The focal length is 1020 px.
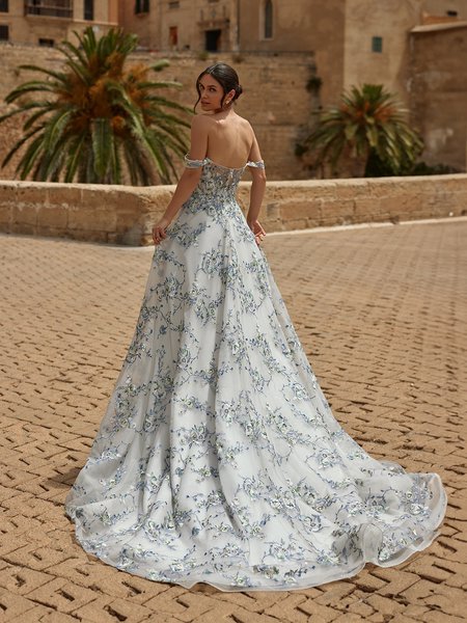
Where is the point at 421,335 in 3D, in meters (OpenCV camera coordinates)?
(1.29, 0.17, 7.03)

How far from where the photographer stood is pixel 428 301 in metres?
8.43

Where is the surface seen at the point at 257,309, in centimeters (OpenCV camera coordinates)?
(9, -1, 385)

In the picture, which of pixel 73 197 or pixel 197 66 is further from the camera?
pixel 197 66

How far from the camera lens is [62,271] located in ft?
31.0

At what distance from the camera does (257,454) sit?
3.62 meters

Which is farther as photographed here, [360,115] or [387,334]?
[360,115]

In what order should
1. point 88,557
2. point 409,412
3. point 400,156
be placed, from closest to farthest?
point 88,557, point 409,412, point 400,156

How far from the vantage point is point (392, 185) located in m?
14.1

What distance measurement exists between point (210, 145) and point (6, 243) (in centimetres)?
771

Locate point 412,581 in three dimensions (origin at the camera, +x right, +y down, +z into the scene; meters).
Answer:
(0.57, 0.86, 3.24)

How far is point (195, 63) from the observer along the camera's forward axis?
117 ft

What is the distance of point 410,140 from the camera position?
33.2 meters

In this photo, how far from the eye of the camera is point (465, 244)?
1241 cm

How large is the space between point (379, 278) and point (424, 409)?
14.7 ft

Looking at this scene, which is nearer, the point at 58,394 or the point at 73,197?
the point at 58,394

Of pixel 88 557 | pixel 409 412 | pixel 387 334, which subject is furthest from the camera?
pixel 387 334

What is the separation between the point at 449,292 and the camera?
8.88 m

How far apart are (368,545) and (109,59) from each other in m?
17.0

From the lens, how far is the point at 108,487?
145 inches

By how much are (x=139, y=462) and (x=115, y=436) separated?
0.61ft

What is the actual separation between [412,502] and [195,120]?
160 centimetres

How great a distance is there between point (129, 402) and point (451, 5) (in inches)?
1578
